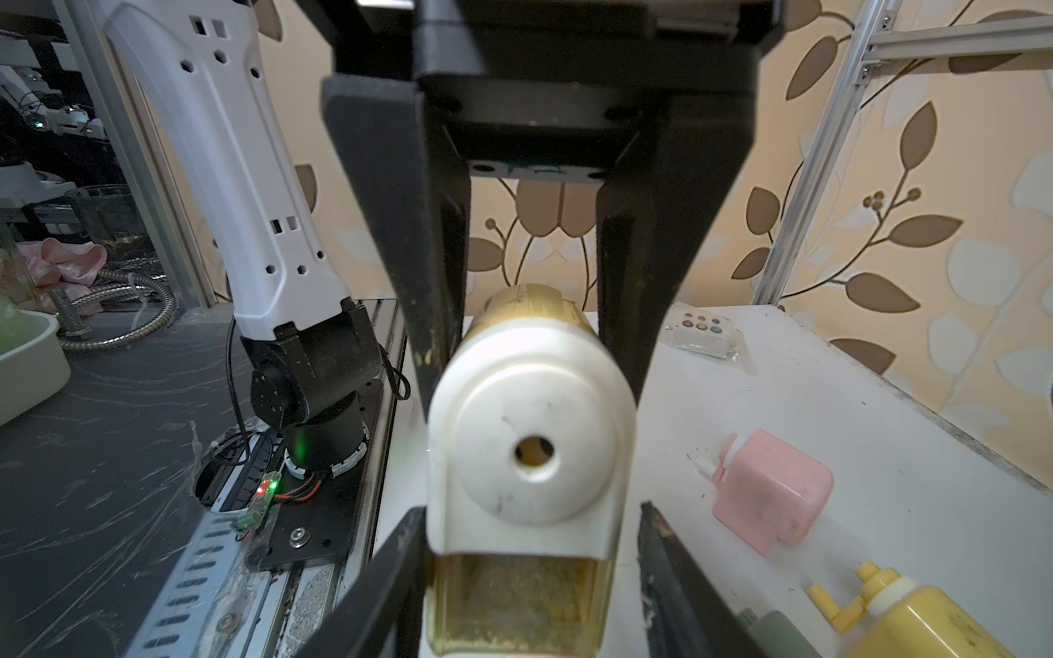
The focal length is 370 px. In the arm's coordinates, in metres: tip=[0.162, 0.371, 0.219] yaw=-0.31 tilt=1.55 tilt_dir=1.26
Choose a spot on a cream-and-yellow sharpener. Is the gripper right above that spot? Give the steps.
Cream-and-yellow sharpener: pixel (532, 414)
Going straight down, the gripper lands at: (538, 533)
Error right in the image ≈ -0.004 m
Error up in the image ≈ -0.004 m
Image right, in the arm's axes = (cos(yaw), sin(yaw)) = (cos(-0.31), sin(-0.31)) = (0.952, -0.305)
Image up, in the arm's axes = (-sin(yaw), cos(yaw)) = (0.305, 0.952)
Move = error right * image right + error up * image up = -0.004 * (0.952, -0.305) + (-0.004) * (0.305, 0.952) = (-0.005, -0.003) m
Target = tip + move = (0.162, 0.371) + (-0.005, -0.003) = (0.157, 0.368) m
Distance to move = sqrt((-0.005)^2 + (-0.003)^2) = 0.006 m
Lined up (within 0.02 m)? 0.006 < 0.02, so yes
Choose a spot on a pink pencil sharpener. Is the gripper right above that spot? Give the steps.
Pink pencil sharpener: pixel (773, 485)
Going straight down, the gripper lands at: (538, 533)
Error right in the image ≈ 0.198 m
Error up in the image ≈ 0.146 m
Image right, in the arm's axes = (cos(yaw), sin(yaw)) = (cos(-0.31), sin(-0.31)) = (0.952, -0.305)
Image up, in the arm's axes = (-sin(yaw), cos(yaw)) = (0.305, 0.952)
Move = error right * image right + error up * image up = 0.198 * (0.952, -0.305) + 0.146 * (0.305, 0.952) = (0.233, 0.079) m
Target = tip + move = (0.162, 0.371) + (0.233, 0.079) = (0.395, 0.450) m
Distance to move = sqrt(0.233^2 + 0.079^2) = 0.246 m
Lined up (within 0.02 m)? 0.246 >= 0.02, so no
